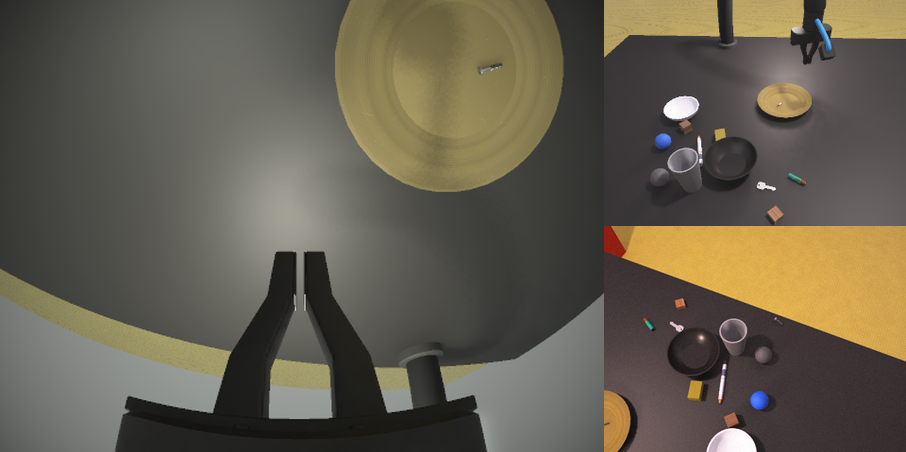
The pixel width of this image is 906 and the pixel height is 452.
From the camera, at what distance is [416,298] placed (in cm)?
32.3

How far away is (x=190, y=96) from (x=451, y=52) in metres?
0.173

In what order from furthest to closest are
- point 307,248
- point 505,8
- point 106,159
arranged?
point 307,248 > point 106,159 > point 505,8

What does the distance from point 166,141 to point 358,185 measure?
151mm

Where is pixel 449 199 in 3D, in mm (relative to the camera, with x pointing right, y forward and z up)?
(129, 218, 23)

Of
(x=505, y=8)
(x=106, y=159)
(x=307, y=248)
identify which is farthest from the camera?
(x=307, y=248)

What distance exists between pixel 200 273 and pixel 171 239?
5.6cm

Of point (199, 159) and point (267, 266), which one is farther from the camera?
point (267, 266)

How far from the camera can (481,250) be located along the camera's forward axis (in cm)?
26.4

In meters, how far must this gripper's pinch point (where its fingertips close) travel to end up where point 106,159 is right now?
0.184

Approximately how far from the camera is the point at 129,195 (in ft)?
0.697

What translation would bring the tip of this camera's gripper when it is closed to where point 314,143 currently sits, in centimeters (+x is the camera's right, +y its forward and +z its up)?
(1.0, 4.3, 7.5)

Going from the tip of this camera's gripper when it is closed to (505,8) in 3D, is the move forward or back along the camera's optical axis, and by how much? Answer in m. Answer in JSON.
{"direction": "back", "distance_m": 0.042}

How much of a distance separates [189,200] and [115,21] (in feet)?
0.509

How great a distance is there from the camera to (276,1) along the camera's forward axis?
0.121 m

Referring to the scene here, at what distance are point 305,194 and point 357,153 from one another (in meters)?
0.051

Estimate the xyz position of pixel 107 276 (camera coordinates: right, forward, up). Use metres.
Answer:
(-0.258, 0.300, -0.068)

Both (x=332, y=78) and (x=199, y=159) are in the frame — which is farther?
(x=199, y=159)

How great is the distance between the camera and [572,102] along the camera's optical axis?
140mm

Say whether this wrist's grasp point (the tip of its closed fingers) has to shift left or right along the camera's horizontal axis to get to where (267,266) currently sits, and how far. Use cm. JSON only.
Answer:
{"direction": "left", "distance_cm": 3.3}

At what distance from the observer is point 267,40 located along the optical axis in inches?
5.42

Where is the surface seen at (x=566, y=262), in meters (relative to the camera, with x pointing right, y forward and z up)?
(0.421, 0.292, -0.057)

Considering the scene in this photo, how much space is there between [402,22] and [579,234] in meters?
0.386

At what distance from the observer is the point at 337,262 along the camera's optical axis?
0.271 meters

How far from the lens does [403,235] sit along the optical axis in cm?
24.7

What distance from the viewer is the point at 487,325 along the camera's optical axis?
16.02 inches

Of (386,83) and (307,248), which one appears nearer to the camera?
(386,83)
